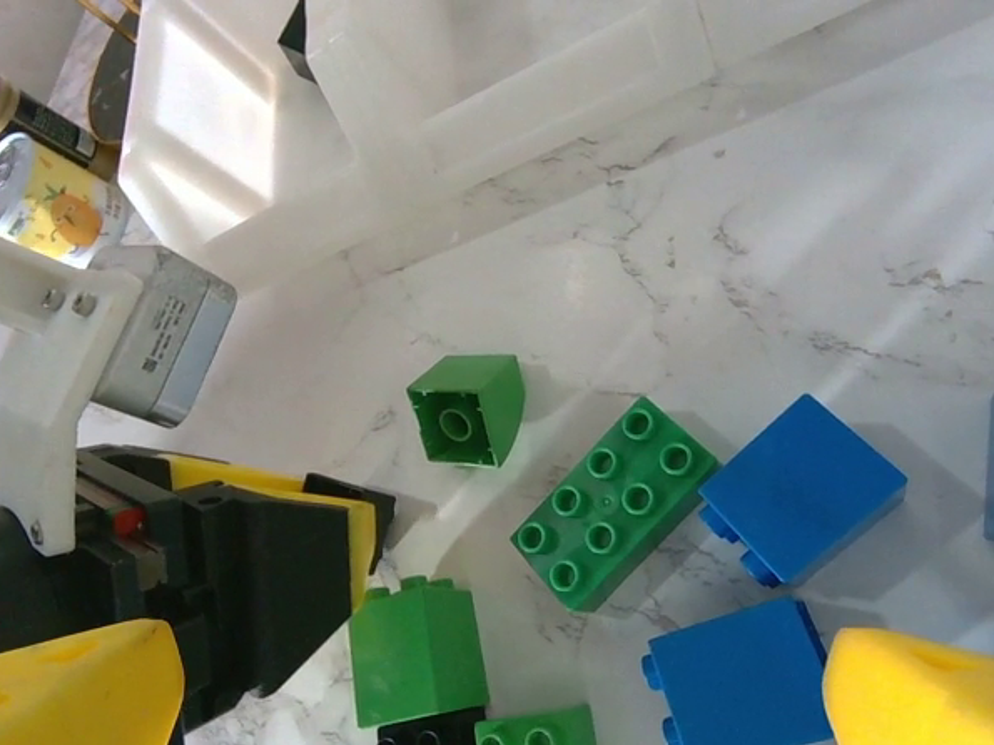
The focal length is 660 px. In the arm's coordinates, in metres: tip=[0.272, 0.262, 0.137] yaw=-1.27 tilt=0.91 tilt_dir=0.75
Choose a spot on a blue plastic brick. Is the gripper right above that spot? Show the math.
Blue plastic brick: at (806, 488)
Spot straight below the gripper: (678, 658)
Gap right in the image ≈ 0.036 m
Gap up in the image ≈ 0.040 m
Image right, in the arm's axes = (cos(yaw), sin(yaw)) = (cos(-1.27), sin(-1.27)) = (0.296, -0.955)
Image up, in the arm's axes = (-sin(yaw), cos(yaw)) = (0.955, 0.296)
Move = gap right · image right + gap up · image up = 0.036 · (0.296, -0.955) + 0.040 · (0.955, 0.296) = (0.049, -0.023) m
New position = tip + move = (0.272, 0.262) + (0.049, -0.023) = (0.321, 0.239) m
Distance to move = √(0.049² + (-0.023)²) = 0.054 m
Lined up (within 0.02 m)? 0.054 ≥ 0.02, so no
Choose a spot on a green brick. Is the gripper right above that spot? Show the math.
Green brick: at (623, 500)
Spot straight below the gripper: (678, 658)
Gap right in the image ≈ -0.014 m
Gap up in the image ≈ 0.044 m
Image right, in the arm's axes = (cos(yaw), sin(yaw)) = (cos(-1.27), sin(-1.27)) = (0.296, -0.955)
Image up, in the arm's axes = (-sin(yaw), cos(yaw)) = (0.955, 0.296)
Move = gap right · image right + gap up · image up = -0.014 · (0.296, -0.955) + 0.044 · (0.955, 0.296) = (0.038, 0.026) m
New position = tip + move = (0.272, 0.262) + (0.038, 0.026) = (0.310, 0.288) m
Distance to move = √(0.038² + 0.026²) = 0.046 m
Lined up (within 0.02 m)? 0.046 ≥ 0.02, so no
